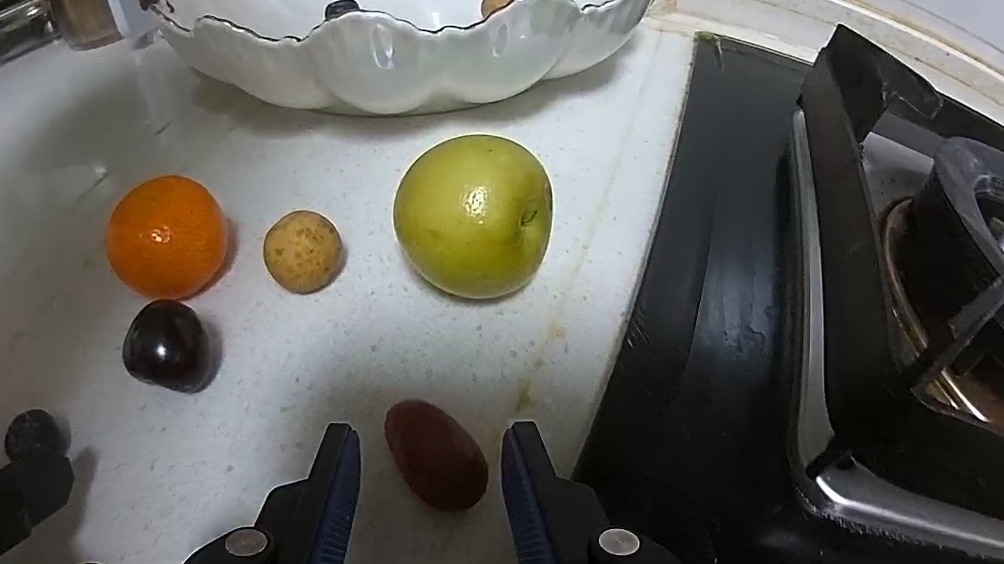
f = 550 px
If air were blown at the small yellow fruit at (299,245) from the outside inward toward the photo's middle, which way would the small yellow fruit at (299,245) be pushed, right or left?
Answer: right
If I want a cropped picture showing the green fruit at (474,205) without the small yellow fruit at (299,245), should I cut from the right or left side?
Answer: left
